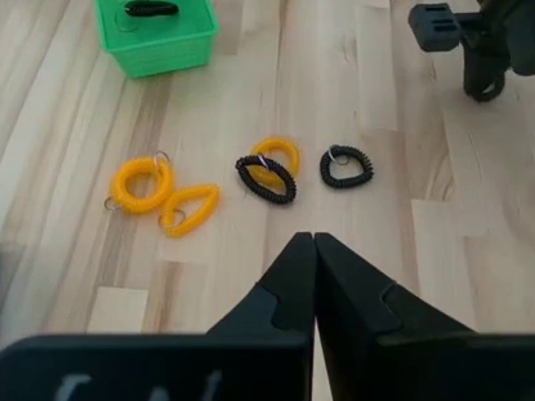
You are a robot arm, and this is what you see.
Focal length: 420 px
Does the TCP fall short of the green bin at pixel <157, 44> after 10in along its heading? Yes
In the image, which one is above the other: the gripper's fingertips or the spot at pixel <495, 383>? The gripper's fingertips
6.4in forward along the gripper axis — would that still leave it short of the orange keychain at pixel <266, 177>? Yes
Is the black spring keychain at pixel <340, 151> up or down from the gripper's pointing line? Down
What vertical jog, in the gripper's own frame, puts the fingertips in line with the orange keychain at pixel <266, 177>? Down by 3.0in
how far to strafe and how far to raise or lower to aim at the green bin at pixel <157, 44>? Left by 5.0in and up by 1.7in
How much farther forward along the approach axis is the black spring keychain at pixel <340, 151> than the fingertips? 12.1in
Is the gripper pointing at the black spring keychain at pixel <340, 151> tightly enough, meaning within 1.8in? No
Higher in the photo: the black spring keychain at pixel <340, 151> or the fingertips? The black spring keychain at pixel <340, 151>
